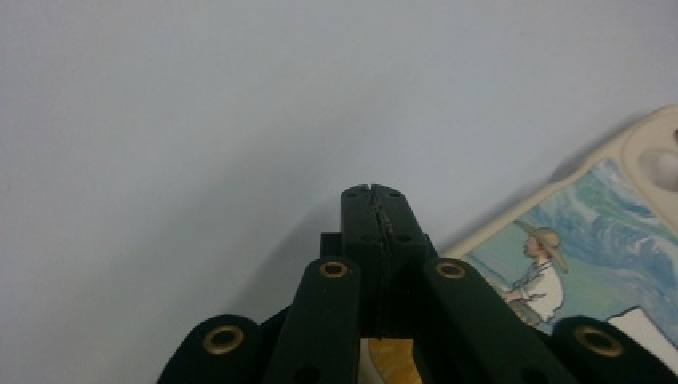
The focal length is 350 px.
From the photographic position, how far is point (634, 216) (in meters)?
0.13

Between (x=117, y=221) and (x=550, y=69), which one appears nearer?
(x=117, y=221)

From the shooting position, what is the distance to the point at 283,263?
0.397 ft

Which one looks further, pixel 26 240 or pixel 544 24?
pixel 544 24

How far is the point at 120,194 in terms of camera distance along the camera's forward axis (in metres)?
0.13

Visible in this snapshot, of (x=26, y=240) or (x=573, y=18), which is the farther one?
(x=573, y=18)

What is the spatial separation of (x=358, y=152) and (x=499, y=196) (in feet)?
0.19

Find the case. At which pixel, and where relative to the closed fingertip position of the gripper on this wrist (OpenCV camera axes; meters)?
[584, 264], offset (0.077, 0.018, 0.008)

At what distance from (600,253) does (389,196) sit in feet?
0.28

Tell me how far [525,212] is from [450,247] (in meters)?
0.03

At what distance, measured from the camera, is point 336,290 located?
0.215 ft

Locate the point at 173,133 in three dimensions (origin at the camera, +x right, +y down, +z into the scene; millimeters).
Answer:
(-69, -24, 143)

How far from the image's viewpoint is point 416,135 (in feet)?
0.47

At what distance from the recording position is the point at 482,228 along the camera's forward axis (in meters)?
0.13

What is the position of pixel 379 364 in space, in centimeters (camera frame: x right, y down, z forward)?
(1.0, 4.4, 8.9)

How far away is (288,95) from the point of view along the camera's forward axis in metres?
0.15

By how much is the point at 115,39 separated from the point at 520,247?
201 millimetres

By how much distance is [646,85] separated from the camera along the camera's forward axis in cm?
15.6
